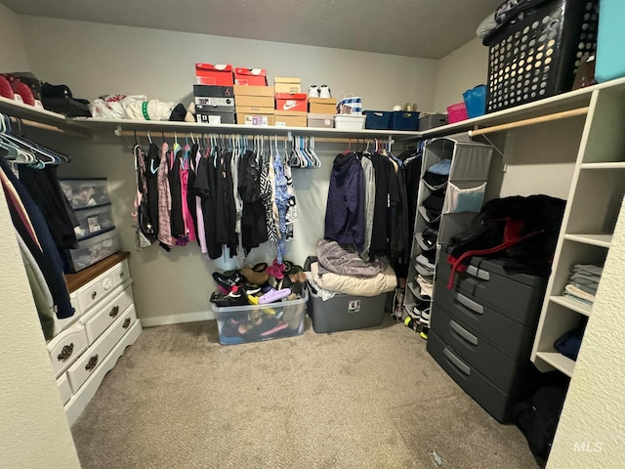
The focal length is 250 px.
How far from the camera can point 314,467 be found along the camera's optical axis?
1.18 m

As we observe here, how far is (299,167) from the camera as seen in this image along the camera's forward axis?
6.76 ft

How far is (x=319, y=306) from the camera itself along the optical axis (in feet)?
6.89

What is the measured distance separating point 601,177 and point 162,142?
105 inches

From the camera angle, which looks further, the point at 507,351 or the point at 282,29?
the point at 282,29

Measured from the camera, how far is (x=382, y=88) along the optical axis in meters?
2.27

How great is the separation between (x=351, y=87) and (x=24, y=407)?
2568 mm

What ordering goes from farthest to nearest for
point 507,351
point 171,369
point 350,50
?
point 350,50, point 171,369, point 507,351

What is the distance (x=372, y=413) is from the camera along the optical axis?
1443 millimetres

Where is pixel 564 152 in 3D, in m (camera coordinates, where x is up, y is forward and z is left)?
(0.49, 1.48, -1.51)

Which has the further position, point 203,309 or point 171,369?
point 203,309

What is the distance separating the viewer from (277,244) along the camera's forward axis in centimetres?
218

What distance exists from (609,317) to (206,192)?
6.18 ft

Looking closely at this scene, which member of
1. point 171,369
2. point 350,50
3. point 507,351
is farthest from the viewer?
point 350,50

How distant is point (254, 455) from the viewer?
123cm

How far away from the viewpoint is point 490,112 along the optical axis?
58.7 inches

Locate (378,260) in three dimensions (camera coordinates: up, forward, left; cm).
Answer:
(-23, 216, -57)

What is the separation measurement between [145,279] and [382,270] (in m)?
2.08

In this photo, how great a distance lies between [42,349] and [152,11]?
6.81ft

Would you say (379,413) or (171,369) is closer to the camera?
(379,413)

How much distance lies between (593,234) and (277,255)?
1.98 metres

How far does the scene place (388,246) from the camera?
6.65 ft

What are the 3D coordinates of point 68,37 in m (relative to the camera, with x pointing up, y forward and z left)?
(1.38, 1.74, 1.71)
